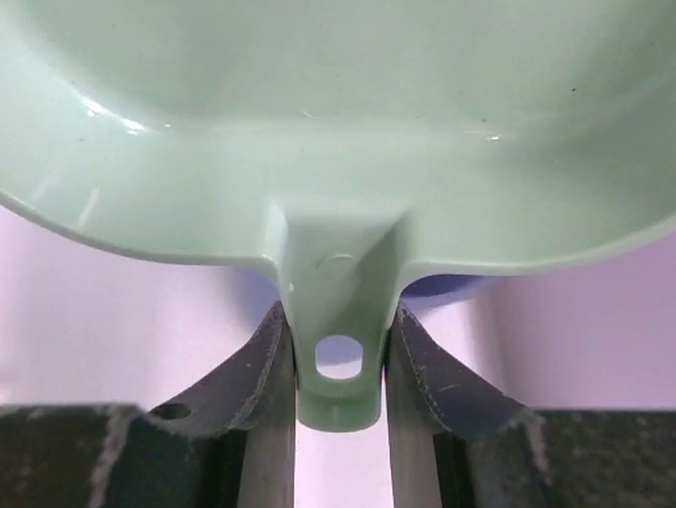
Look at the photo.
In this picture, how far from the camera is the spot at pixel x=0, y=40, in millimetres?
Somewhere near 104 millimetres.

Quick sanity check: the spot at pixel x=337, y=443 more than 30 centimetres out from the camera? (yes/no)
yes

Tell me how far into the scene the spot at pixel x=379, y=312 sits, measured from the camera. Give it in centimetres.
The depth is 12.7 centimetres.

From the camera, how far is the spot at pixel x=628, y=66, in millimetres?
I'd estimate 104 millimetres.

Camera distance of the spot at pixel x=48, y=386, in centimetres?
It's 51.7 centimetres away.

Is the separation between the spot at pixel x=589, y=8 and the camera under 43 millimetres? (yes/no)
no

